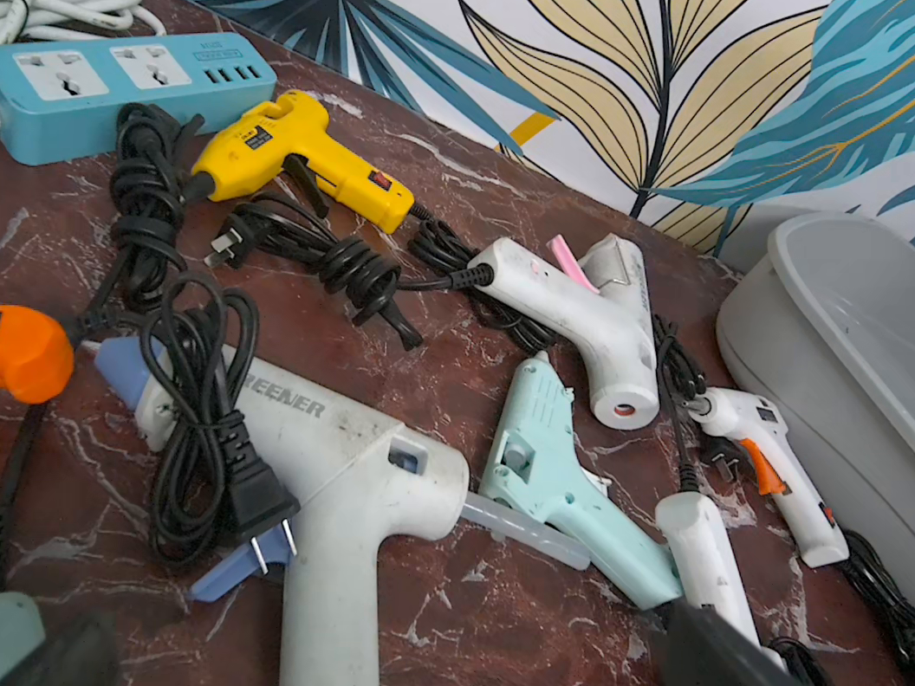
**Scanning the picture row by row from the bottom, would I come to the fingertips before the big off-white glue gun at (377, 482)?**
yes

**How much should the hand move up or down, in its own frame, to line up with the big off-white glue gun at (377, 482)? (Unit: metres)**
0.081 metres down

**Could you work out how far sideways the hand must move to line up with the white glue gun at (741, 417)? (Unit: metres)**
0.234 metres to the right

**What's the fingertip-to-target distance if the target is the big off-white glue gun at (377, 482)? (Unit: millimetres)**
145 millimetres

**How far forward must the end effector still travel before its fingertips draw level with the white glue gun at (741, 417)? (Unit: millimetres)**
252 millimetres

